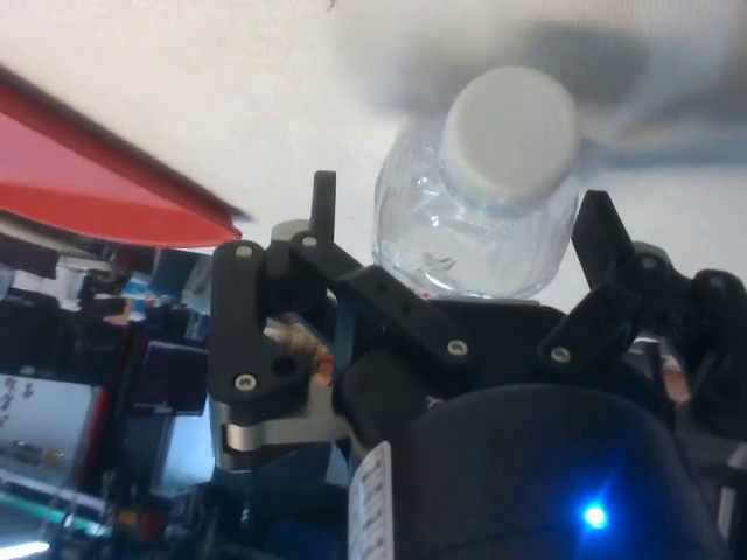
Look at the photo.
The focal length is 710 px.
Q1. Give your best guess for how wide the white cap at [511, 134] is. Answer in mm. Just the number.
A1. 31

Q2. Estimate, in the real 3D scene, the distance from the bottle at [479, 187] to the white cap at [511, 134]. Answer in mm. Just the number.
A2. 14

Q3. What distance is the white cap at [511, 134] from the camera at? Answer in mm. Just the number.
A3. 166

